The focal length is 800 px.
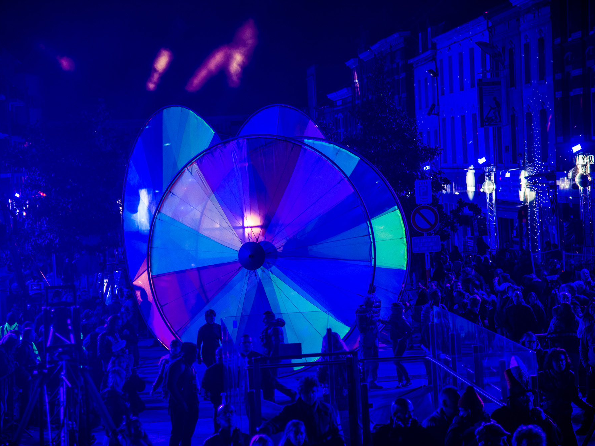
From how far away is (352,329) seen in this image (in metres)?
12.9

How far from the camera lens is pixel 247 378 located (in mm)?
8829

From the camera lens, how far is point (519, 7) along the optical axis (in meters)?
33.4

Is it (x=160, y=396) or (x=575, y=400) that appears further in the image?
(x=160, y=396)

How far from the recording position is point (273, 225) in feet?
42.8

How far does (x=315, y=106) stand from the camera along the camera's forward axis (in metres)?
66.9

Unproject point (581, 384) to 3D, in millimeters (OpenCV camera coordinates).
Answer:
(4115, 2342, 11642)

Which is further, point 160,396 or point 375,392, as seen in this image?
point 160,396

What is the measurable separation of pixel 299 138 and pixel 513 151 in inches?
849

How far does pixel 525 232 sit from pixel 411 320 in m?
22.0

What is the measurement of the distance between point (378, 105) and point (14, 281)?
554 inches

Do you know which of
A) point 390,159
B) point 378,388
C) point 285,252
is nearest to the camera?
point 378,388

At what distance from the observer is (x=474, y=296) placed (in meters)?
14.2

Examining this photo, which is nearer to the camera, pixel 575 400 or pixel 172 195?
pixel 575 400

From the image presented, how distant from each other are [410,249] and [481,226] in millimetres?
24826

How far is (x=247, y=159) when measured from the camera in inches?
519

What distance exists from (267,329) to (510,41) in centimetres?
2728

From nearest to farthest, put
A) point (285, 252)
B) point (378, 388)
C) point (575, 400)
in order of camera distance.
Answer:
point (575, 400), point (378, 388), point (285, 252)

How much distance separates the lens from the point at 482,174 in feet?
126

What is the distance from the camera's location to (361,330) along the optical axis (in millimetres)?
12272

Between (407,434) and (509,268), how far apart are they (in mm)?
16634

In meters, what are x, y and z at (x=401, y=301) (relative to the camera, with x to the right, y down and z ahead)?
(1.95, 1.47, 14.97)

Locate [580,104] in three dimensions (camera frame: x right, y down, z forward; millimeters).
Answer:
(10380, -4366, 29436)
